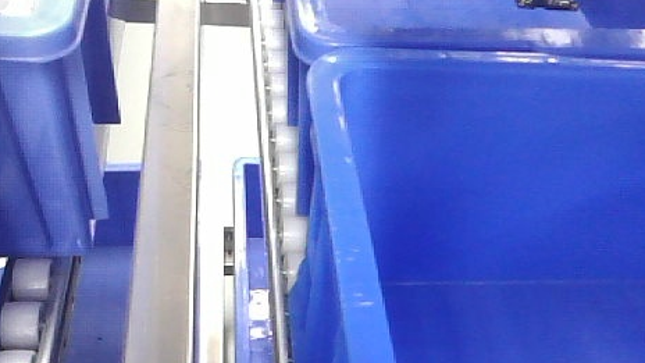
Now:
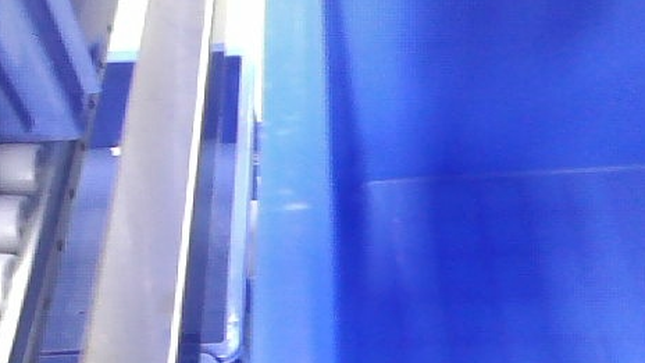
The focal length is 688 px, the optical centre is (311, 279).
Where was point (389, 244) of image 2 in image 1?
hidden
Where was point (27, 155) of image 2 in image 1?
[43, 267]
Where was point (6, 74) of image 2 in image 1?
[39, 204]
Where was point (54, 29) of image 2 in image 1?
[80, 170]
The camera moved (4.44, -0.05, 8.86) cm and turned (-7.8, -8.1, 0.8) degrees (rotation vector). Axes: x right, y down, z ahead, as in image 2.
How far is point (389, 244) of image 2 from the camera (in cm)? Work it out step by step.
Match in image 1: hidden, so can't triangulate
Depth ≈ 33.3 cm
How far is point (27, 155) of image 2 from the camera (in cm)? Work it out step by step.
Match in image 1: (43, 267)
Lens distortion: small
With the camera's turn undone = (43, 267) rotated by (7.8, 8.1, -0.8) degrees = (147, 178)
Parallax in x = 147 − 27 = 120 px
Pixels from centre = 147 − 311 = -164 px
Depth = (focal length × move right − pixels from centre × move ahead) / parallax = (688 × 4.44 − (-164) × 8.86) / 120 = (3054.72 − (-1453.04)) / 120 = 4507.76 / 120 = 37.6 cm
